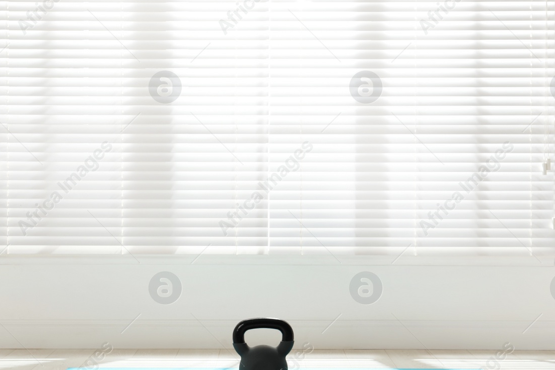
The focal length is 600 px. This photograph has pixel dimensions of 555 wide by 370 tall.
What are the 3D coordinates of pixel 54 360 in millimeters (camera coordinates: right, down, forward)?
(-1089, 858, 2903)

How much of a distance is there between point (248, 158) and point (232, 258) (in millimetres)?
537

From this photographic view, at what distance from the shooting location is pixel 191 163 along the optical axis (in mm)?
3180

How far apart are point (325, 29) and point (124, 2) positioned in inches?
42.2

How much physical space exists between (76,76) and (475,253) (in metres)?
2.31

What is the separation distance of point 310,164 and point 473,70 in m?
1.00

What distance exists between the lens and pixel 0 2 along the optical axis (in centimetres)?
314

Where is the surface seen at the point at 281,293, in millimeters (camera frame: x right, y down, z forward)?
(22, 575, 3180)

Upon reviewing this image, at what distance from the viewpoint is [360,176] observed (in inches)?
126

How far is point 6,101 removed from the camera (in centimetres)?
314

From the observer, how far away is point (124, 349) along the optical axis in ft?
10.3

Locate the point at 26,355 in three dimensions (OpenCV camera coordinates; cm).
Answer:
(-127, 86, 300)

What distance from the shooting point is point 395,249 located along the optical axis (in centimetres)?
320

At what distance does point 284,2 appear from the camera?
3.18m

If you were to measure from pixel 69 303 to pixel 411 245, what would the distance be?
1.84m

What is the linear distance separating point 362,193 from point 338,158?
8.8 inches

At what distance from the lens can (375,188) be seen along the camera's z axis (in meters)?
3.20

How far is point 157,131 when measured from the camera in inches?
125
